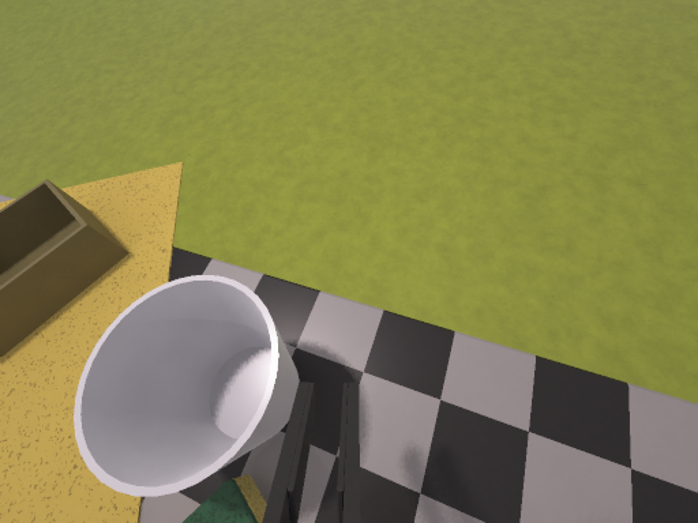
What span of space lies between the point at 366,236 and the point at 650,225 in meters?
0.929

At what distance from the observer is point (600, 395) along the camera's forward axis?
7.39 inches

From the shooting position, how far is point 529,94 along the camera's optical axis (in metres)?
1.384

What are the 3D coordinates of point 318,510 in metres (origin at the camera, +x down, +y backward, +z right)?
(0.141, -0.178, -0.017)

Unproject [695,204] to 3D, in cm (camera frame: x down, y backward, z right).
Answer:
(-18.7, -103.5, 114.7)

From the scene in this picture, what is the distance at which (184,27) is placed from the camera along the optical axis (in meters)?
2.095

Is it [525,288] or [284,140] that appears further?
[284,140]

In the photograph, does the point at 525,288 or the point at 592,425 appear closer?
the point at 592,425

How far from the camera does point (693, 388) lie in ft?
2.605

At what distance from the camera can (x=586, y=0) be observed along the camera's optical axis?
1680 mm

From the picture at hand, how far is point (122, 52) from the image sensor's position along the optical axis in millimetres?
2035

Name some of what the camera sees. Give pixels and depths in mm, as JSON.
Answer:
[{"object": "tray", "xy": [53, 270], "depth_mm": 242}, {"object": "cup", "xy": [183, 387], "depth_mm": 191}]

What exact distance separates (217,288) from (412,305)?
2.876ft

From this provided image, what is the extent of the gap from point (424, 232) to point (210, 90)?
1.439 meters

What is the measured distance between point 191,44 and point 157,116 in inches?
27.31

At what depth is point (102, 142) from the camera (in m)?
1.593

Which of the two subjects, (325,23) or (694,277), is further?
(325,23)

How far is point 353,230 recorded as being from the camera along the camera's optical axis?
114.9cm
